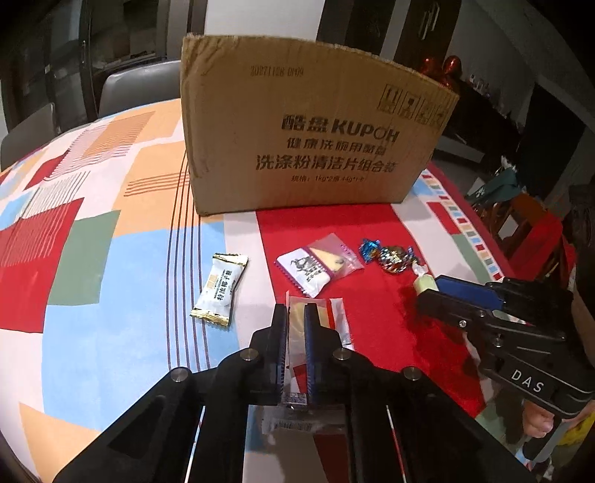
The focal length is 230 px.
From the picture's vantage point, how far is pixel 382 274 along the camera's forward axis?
7.38 inches

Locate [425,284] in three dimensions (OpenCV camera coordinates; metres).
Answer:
(0.094, 0.023, 0.145)

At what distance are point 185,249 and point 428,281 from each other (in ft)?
0.624

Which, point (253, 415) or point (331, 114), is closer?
point (253, 415)

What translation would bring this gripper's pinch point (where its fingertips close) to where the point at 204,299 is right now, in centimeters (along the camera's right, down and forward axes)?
(-5.9, -0.4, 1.0)

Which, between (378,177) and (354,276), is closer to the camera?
(354,276)

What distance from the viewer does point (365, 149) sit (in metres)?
0.173

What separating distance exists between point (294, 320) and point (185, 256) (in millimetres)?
99

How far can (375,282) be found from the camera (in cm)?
18.2

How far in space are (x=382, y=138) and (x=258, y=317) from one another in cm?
17.2

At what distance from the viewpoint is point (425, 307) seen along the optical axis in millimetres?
133

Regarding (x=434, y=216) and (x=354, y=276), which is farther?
(x=434, y=216)

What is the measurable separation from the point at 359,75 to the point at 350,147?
0.207 ft

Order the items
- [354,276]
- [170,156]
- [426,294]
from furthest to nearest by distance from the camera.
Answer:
[170,156] → [354,276] → [426,294]

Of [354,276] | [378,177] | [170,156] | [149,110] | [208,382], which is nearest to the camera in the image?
[208,382]

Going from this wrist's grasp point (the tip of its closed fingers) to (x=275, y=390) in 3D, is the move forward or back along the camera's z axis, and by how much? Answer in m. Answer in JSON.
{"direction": "back", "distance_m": 0.066}

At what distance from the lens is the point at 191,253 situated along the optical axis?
17.0 centimetres

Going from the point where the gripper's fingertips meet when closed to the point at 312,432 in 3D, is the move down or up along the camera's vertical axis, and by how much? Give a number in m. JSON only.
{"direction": "down", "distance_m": 0.066}

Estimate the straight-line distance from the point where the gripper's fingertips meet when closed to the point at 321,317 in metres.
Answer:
0.029

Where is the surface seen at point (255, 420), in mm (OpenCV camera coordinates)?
(-23, 100, 108)

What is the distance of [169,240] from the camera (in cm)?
17.4

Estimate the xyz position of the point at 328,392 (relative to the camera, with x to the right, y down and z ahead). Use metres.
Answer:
(0.011, 0.045, 0.063)

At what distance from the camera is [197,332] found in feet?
0.443

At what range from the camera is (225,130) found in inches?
5.18

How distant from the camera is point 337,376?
68 mm

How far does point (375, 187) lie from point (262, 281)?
0.485 feet

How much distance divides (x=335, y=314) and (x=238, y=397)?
0.109m
